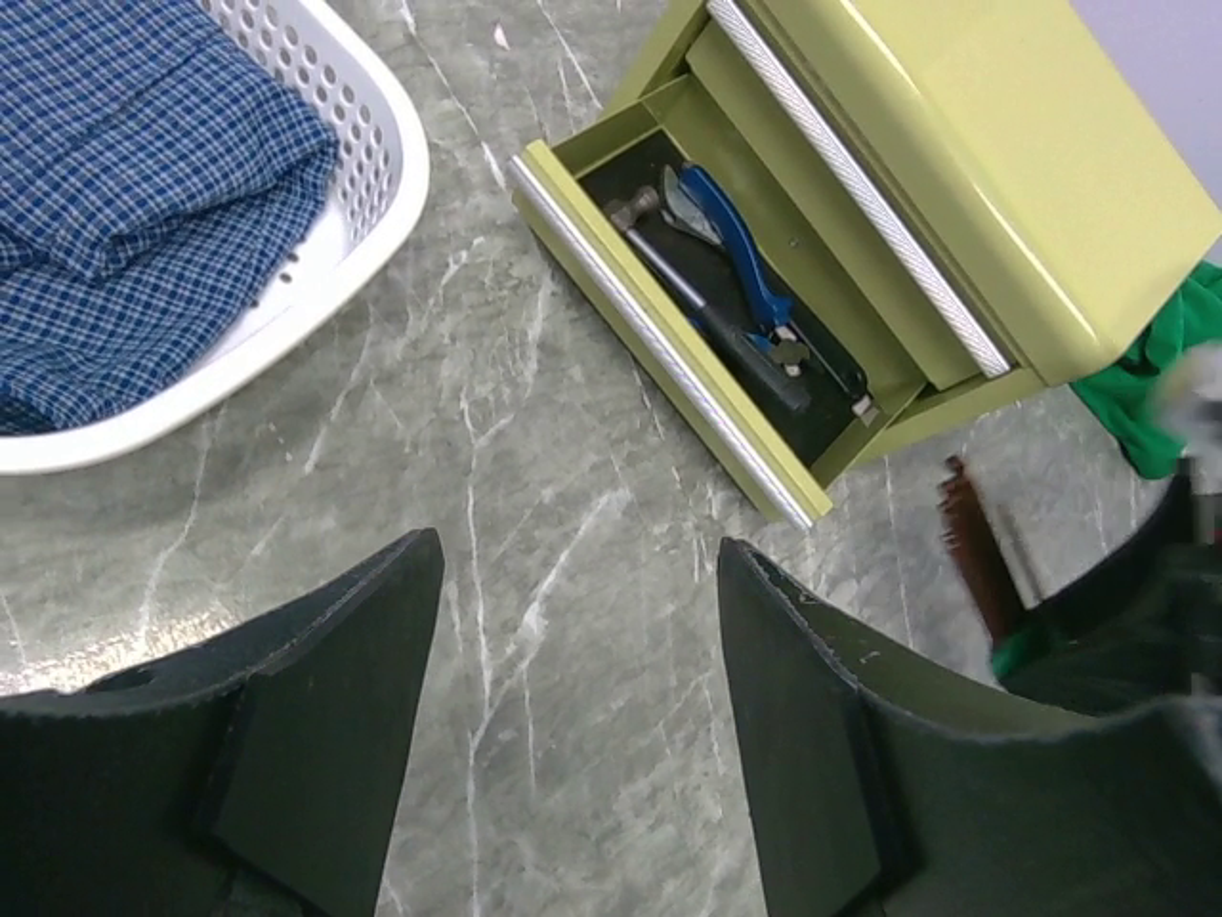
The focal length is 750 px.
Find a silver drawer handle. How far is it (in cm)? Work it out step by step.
Position in the image: (554, 214)
Edges: (510, 160), (806, 527)
Size in pixels = √((806 - 510)² + (527 - 160)²) = 471 px
True size ≈ 24.1 cm
Distance from the camera = focal length × true size / size in pixels = 750 × 24.1 / 471 = 38.4 cm
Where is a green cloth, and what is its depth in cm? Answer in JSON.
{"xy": [1186, 323], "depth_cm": 61.5}
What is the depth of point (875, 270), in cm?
41.3
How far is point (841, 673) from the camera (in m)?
0.08
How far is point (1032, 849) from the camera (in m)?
0.05
